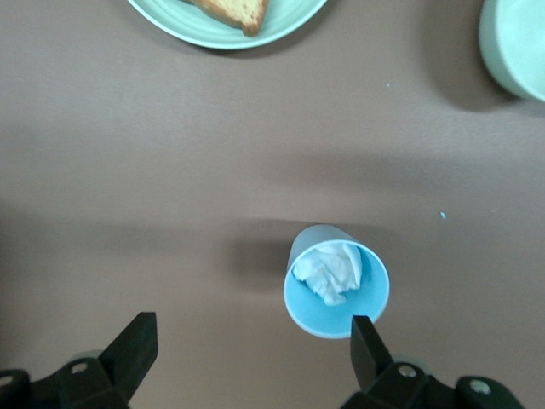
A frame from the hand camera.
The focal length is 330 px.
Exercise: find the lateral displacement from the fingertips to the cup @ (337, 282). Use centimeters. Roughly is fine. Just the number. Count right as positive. +6
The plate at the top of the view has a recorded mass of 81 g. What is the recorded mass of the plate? 81 g
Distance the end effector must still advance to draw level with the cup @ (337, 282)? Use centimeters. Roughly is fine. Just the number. 12
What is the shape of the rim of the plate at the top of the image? The visible part of the rim is curved, as on a round plate.
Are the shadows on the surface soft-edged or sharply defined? They are soft-edged.
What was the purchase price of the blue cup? It cannot be determined from the photo.
